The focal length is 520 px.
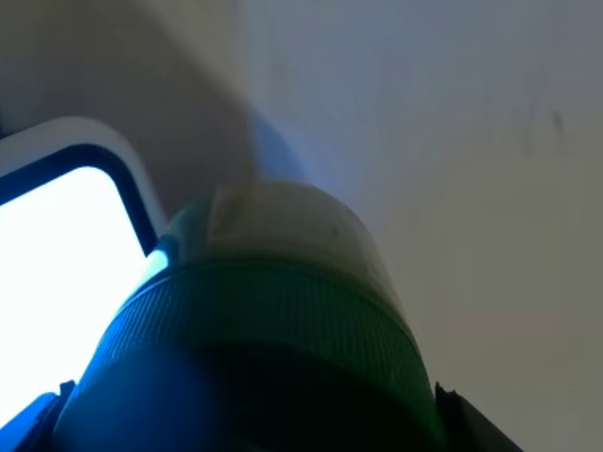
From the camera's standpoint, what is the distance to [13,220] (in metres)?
0.12

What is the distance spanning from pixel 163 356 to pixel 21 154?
3.31 inches

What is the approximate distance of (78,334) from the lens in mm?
144

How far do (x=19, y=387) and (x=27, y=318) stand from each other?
19 millimetres

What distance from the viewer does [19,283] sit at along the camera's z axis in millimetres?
128

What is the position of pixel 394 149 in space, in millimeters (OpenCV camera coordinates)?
(28, -24, 164)

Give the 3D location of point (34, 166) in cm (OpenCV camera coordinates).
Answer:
(-6.8, -1.5, 12.4)

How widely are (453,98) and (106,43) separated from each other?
0.393 feet

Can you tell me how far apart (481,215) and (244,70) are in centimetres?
8.8

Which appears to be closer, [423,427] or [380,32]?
[423,427]

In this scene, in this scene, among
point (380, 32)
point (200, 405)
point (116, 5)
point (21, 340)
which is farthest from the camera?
point (116, 5)

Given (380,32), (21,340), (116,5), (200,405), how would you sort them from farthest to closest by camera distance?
(116,5) → (380,32) → (21,340) → (200,405)

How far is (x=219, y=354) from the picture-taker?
6.5cm

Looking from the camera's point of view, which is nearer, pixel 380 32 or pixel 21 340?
pixel 21 340

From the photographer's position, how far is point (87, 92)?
0.622 ft

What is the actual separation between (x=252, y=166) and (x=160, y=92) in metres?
0.04

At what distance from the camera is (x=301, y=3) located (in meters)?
0.15

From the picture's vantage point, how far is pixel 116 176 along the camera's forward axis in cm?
14.6

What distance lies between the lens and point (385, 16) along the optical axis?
14.9 centimetres

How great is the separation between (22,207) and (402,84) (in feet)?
0.36

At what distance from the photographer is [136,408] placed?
66mm

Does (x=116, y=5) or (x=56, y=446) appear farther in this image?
(x=116, y=5)

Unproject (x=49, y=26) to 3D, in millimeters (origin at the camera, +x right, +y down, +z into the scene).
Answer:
(-94, -75, 183)
